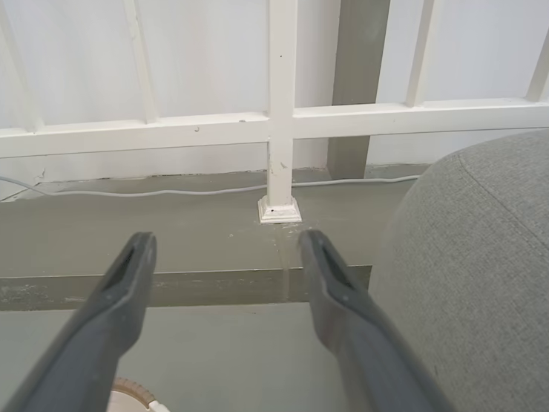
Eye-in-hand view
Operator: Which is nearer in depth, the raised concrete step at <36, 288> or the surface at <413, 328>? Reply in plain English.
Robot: The surface at <413, 328> is nearer the lens.
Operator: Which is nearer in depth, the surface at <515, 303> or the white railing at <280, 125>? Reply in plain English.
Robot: The surface at <515, 303> is nearer the lens.
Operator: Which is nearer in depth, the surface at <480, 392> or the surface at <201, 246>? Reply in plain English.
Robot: The surface at <480, 392> is nearer the lens.
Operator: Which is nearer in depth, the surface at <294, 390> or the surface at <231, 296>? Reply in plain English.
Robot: The surface at <294, 390> is nearer the lens.
